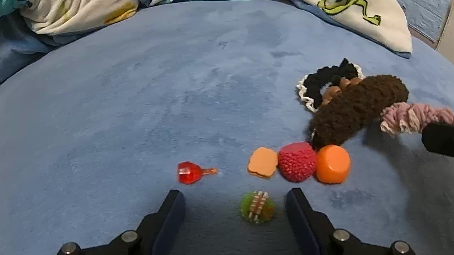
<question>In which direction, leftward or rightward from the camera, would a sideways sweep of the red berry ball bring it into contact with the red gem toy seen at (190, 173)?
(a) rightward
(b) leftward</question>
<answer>b</answer>
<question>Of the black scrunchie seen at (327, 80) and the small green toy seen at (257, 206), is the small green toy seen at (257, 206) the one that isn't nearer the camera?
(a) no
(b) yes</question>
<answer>a</answer>
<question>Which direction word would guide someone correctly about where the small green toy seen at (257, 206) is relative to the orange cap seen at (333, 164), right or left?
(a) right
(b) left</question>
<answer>b</answer>
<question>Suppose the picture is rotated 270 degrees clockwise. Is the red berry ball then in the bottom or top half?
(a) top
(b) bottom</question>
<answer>a</answer>
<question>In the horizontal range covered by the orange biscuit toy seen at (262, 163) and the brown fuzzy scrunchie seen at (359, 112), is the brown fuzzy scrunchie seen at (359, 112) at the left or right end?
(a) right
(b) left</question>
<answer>a</answer>
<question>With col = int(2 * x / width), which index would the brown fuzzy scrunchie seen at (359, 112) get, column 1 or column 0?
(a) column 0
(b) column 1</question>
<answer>b</answer>
